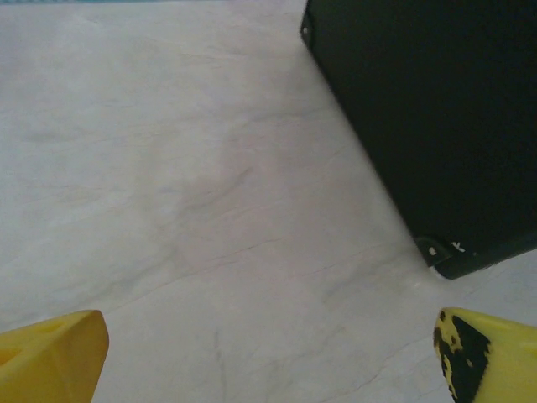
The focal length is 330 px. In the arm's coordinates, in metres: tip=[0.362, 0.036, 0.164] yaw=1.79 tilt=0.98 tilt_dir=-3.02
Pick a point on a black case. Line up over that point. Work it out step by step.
Black case: at (431, 80)
Going straight down, the gripper lands at: (239, 362)
Offset right in the picture ≈ 0.113 m
Offset up in the picture ≈ 0.156 m
Picture right, in the arm's axes = (cos(yaw), sin(yaw)) = (cos(1.79), sin(1.79)) = (-0.217, 0.976)
Picture up, in the arm's axes = (-sin(yaw), cos(yaw)) = (-0.976, -0.217)
Move = offset right · picture right + offset up · picture up = 0.113 · (-0.217, 0.976) + 0.156 · (-0.976, -0.217) = (-0.177, 0.076) m
Goal = tip + move = (0.362, 0.036) + (-0.177, 0.076) = (0.185, 0.112) m
Distance to move = √((-0.177)² + 0.076²) = 0.193 m
Already lined up (within 0.02 m)? 0.193 ≥ 0.02, so no
